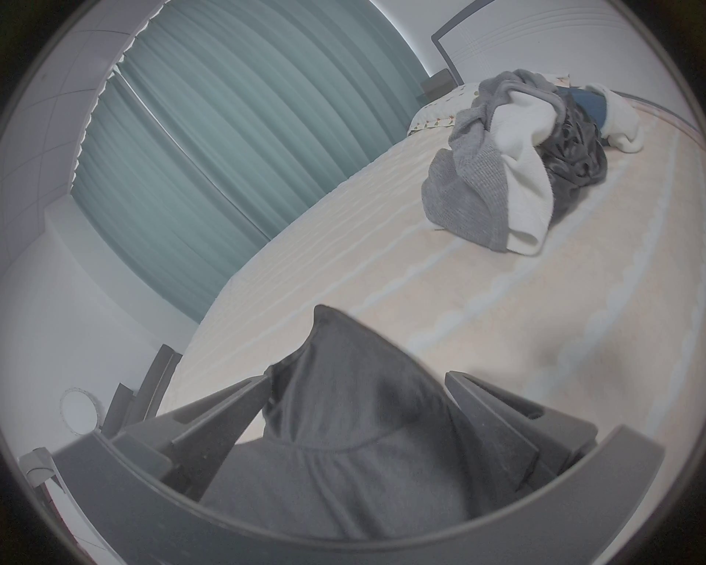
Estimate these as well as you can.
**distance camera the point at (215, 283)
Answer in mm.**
1720 mm.

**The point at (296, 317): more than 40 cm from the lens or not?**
No.

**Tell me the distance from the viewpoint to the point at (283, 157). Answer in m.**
1.176 m.

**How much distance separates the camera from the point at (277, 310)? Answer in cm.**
35.9 cm.

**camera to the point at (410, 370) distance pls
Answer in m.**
0.130 m.

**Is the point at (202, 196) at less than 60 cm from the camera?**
No.

